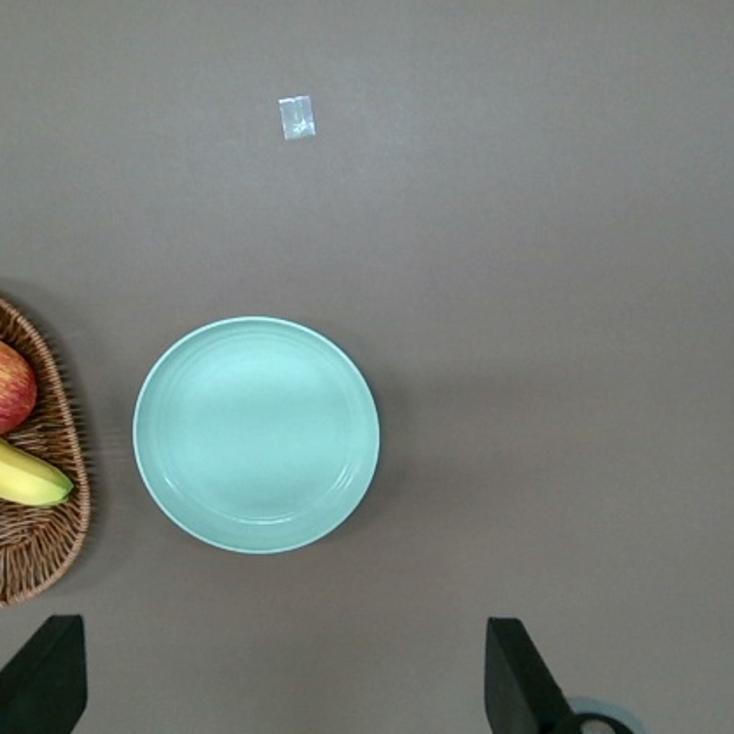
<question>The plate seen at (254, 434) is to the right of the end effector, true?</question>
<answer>Nope</answer>
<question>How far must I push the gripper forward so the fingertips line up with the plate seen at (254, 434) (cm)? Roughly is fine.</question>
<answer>40 cm</answer>
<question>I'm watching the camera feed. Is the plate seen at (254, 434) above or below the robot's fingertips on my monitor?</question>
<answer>Above</answer>
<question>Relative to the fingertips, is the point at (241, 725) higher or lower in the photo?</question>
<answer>Lower</answer>
